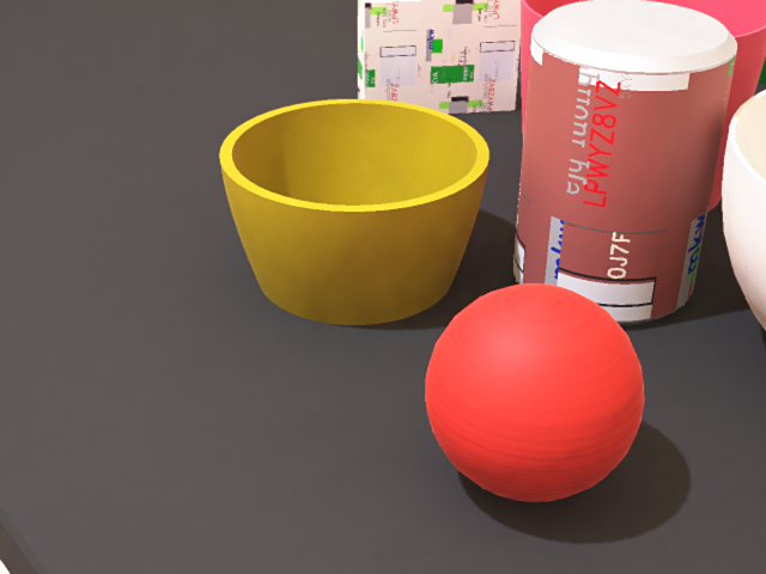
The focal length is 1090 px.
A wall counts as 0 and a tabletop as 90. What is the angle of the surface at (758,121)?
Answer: 2 degrees
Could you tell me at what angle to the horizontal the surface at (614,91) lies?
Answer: 90 degrees
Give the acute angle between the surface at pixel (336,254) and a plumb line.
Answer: 11 degrees
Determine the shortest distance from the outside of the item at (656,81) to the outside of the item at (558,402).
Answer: 5.8 cm
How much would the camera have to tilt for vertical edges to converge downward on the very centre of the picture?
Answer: 58 degrees
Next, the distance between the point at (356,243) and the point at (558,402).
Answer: 12.0 cm
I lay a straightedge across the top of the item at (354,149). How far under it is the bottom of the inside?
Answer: 4.8 cm
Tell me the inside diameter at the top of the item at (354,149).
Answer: 9.7 cm
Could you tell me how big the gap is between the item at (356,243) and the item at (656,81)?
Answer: 1.3 cm
